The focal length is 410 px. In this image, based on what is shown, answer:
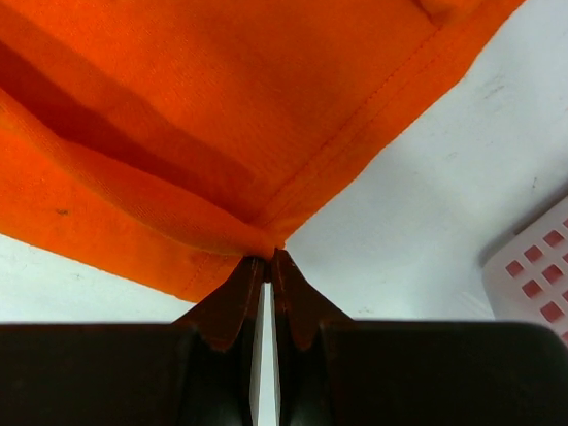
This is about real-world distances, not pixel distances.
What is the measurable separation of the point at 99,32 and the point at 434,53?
0.102 metres

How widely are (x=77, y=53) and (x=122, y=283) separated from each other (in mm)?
93

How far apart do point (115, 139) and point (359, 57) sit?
0.082 meters

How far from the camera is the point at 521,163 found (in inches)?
7.18

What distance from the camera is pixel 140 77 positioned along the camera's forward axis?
117 mm

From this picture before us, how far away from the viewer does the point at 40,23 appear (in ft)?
0.336

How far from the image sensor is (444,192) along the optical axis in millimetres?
182

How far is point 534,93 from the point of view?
0.159m

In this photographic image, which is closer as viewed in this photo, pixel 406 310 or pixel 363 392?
pixel 363 392

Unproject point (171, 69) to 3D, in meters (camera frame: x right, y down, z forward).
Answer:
(-0.033, -0.043, 0.118)

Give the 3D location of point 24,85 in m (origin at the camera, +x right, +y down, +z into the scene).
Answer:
(-0.074, -0.036, 0.110)

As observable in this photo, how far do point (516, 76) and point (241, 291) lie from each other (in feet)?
0.432

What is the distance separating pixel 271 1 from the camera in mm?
113

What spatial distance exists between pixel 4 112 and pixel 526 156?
7.78 inches

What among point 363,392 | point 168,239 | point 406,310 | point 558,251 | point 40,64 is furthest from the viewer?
point 406,310

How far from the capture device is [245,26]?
0.116 meters

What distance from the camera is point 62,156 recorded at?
119 mm

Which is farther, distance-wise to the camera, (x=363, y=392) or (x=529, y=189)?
(x=529, y=189)

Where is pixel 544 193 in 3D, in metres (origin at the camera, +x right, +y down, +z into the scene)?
(0.126, -0.010, 0.199)

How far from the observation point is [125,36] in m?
0.109

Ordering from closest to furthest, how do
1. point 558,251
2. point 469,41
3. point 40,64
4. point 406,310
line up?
point 40,64
point 469,41
point 558,251
point 406,310

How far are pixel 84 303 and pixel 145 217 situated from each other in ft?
0.200

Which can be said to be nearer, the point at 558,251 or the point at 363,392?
the point at 363,392
